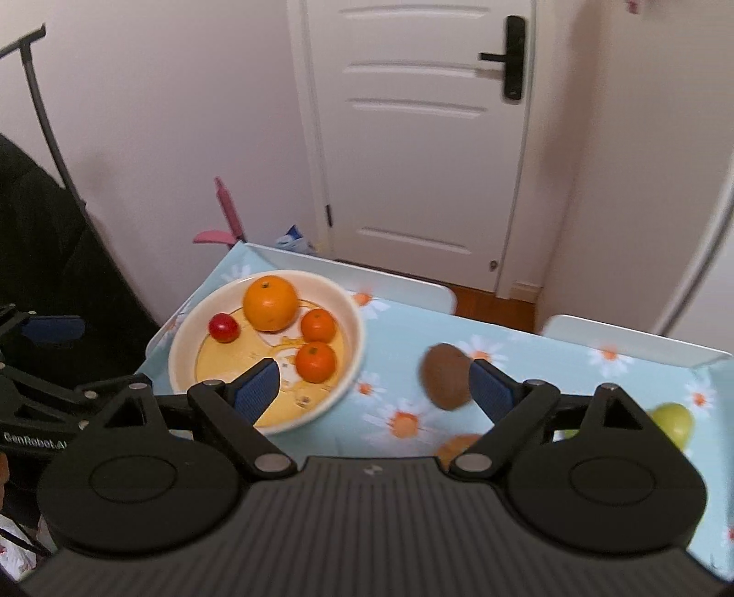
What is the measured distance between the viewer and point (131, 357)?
53.4 cm

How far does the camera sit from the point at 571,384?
28.7 centimetres

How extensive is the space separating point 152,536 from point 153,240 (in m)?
0.893

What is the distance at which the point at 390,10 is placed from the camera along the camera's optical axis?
0.828 meters

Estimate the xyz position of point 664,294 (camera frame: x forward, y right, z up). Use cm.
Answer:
(33.0, 38.8, -1.3)

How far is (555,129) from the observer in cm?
88.7

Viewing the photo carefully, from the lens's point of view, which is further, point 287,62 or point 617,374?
point 287,62

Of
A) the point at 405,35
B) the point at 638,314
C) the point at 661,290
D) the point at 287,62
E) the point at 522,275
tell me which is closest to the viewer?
the point at 661,290

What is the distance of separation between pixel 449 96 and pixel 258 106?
2.047ft

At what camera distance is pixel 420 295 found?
1.193 ft

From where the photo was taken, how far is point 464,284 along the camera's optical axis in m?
1.465

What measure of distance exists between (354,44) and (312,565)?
1.245 m

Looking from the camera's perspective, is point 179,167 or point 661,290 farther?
point 179,167

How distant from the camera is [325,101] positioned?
1.130 meters

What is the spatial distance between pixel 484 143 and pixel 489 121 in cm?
8.4

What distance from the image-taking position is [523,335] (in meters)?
0.335

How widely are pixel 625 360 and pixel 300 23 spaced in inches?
51.14

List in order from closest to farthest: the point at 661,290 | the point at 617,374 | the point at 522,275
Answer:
the point at 617,374
the point at 661,290
the point at 522,275

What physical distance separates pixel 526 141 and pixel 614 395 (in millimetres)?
1100

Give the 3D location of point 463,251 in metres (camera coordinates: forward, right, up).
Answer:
(1.355, 0.374, 0.135)

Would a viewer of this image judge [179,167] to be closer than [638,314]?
No

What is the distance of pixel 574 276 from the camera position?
0.849 m

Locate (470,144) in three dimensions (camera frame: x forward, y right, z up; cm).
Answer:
(104.8, 33.3, 46.9)
